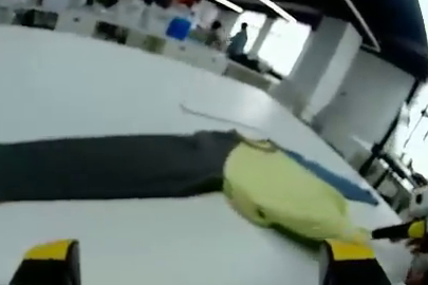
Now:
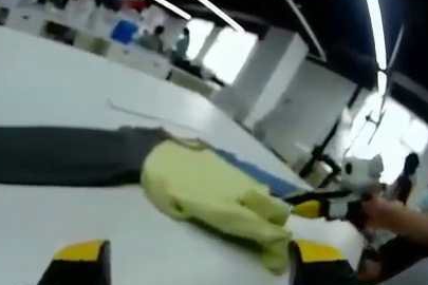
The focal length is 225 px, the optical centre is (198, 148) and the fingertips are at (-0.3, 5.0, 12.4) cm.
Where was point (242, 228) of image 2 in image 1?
[320, 233]
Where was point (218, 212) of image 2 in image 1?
[298, 217]
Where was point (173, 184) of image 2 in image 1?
[254, 190]
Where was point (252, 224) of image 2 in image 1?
[329, 228]
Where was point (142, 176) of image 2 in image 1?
[224, 184]
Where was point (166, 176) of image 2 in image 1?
[246, 183]
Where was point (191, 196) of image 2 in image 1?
[272, 202]
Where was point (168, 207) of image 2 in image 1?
[252, 214]
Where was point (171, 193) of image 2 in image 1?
[254, 200]
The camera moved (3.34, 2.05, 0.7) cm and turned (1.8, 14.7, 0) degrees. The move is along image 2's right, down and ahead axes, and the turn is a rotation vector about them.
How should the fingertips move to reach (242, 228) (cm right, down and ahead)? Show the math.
In image 1: (320, 233)
Lens distortion: too large to triangulate
Depth by eye ≈ 26.7 cm
Right of the camera ≈ 5.5 cm
Down from the camera ≈ 10.1 cm
From the fingertips = (right, down, depth) - fingertips = (5.5, 10.1, 26.7) - (-0.3, 5.0, 12.4) = (5.8, 5.1, 14.3) cm
Between the fingers? no
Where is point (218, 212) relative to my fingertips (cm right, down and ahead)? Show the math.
In image 1: (298, 217)
Lens distortion: too large to triangulate
Depth by eye ≈ 27.3 cm
Right of the camera ≈ 2.5 cm
Down from the camera ≈ 8.0 cm
From the fingertips = (right, down, depth) - fingertips = (2.5, 8.0, 27.3) - (-0.3, 5.0, 12.4) = (2.8, 3.0, 14.9) cm
Between the fingers? no
